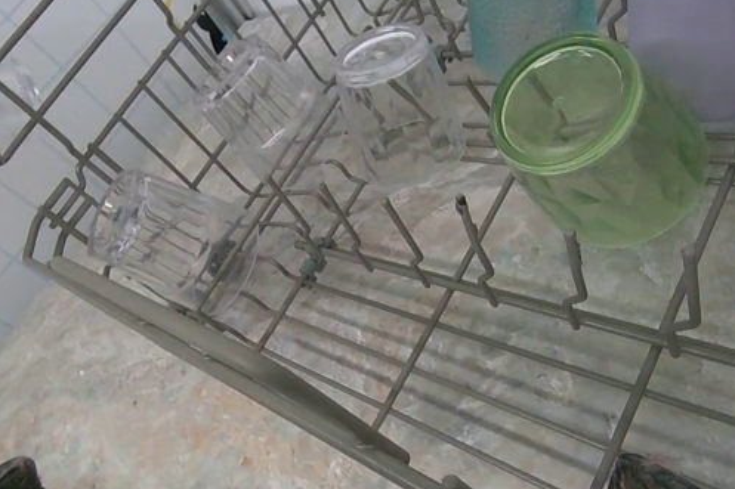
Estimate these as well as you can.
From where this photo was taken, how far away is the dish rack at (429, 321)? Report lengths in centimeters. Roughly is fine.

36

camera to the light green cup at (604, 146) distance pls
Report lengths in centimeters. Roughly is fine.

23

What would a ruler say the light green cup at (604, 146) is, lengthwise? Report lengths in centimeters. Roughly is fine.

11

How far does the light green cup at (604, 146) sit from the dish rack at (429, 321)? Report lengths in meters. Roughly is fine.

0.16

